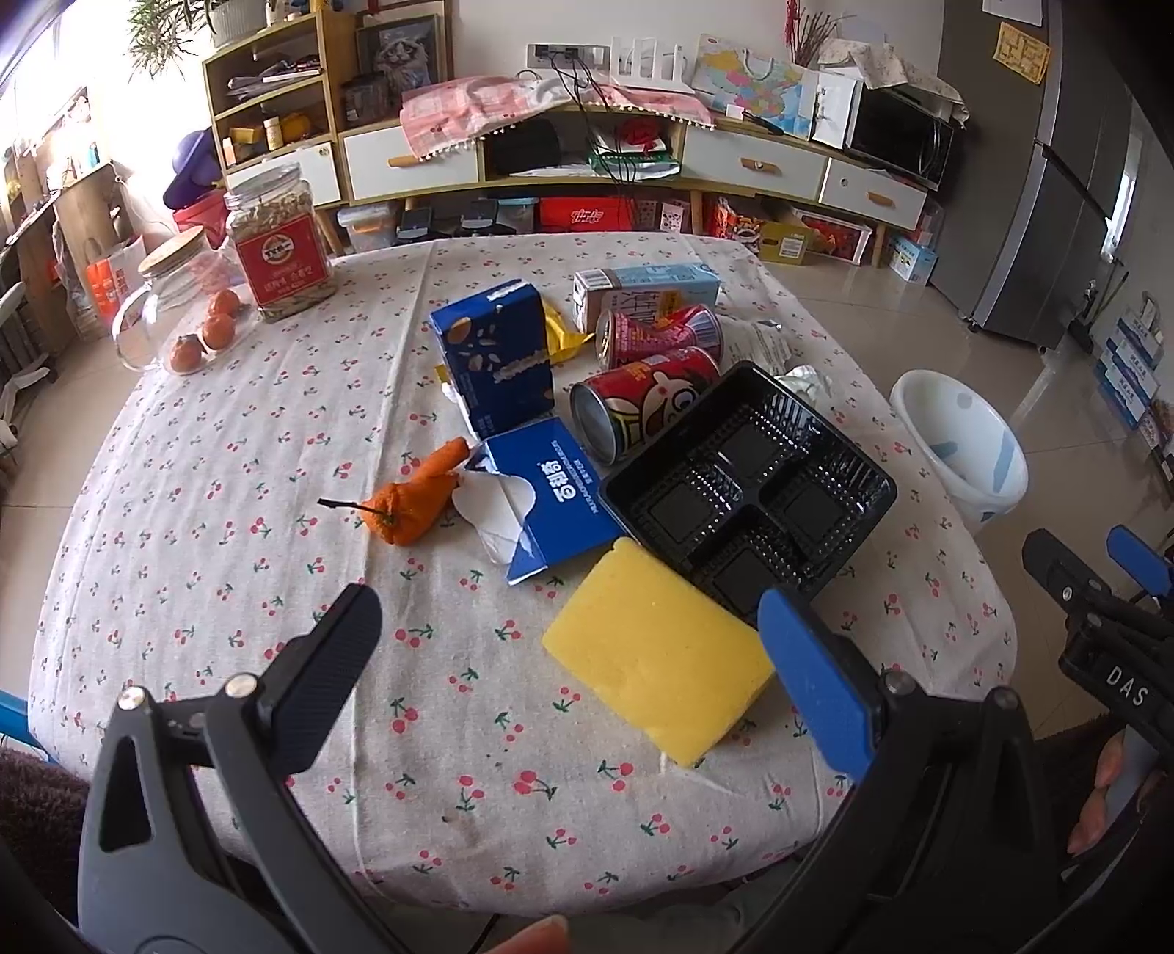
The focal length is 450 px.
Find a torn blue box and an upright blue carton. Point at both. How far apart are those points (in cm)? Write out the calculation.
Torn blue box: pixel (547, 500), depth ≈ 23.3 cm
Upright blue carton: pixel (496, 357), depth ≈ 24.4 cm
Offset in the image plane ≈ 8.3 cm
Depth offset = 24.4 − 23.3 = 1.1 cm
Straight-line distance = √(offset in the image plane² + depth offset²) = √(8.3² + 1.1²) = 8.4 cm
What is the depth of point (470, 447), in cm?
28.1
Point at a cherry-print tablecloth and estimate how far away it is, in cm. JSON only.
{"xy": [221, 514], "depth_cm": 23.5}
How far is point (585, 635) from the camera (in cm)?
17.4
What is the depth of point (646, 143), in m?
1.02
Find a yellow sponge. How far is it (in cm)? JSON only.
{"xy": [657, 650], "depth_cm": 16.2}
